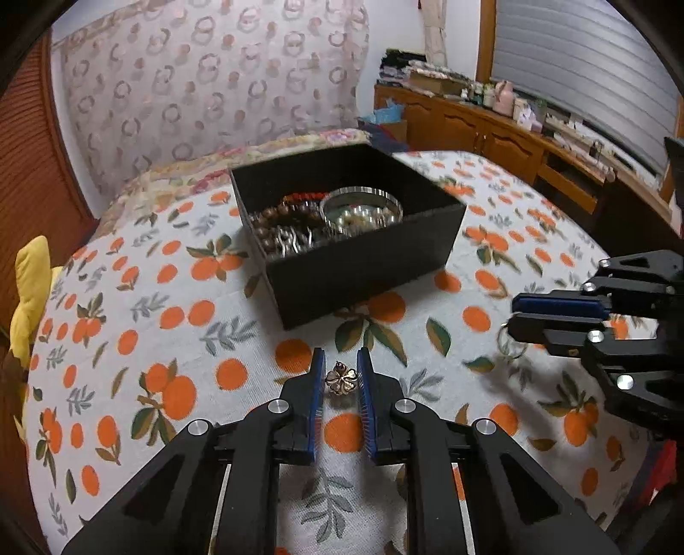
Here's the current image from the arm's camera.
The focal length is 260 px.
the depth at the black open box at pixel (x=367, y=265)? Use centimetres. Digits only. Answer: 14.4
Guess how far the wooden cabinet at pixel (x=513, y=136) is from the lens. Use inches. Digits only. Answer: 38.0
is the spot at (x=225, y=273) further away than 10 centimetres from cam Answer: yes
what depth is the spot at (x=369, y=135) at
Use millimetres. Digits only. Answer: 1205
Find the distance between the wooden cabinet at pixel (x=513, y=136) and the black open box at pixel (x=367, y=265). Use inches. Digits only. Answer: 56.1
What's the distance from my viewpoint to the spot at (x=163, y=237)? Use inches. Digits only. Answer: 8.6
